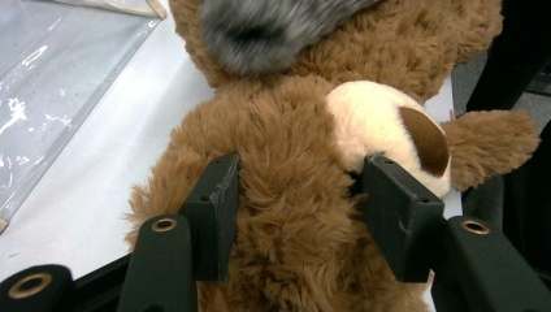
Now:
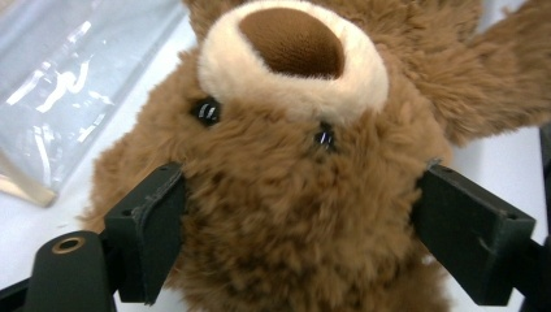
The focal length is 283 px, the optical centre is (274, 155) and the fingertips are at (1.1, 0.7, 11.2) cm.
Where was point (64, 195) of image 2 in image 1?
[14, 223]
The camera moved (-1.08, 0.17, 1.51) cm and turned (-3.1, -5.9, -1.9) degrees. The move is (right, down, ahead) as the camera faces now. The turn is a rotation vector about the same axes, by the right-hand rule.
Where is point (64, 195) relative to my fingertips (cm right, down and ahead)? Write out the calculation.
Match in image 1: (14, 223)
Lens distortion: small
Corrected for the turn = (14, 223) rotated by (3.1, 5.9, 1.9) degrees = (64, 195)
Shift in x = 64 - 64 = 0 px, too small to triangulate
Estimated depth ≈ 19.6 cm
Right of the camera ≈ -14.7 cm
Down from the camera ≈ 2.8 cm
From the fingertips = (right, down, depth) - fingertips = (-14.7, 2.8, 19.6) - (1.1, 0.7, 11.2) = (-15.8, 2.1, 8.4) cm
Would the fingertips close on that exact spot? no
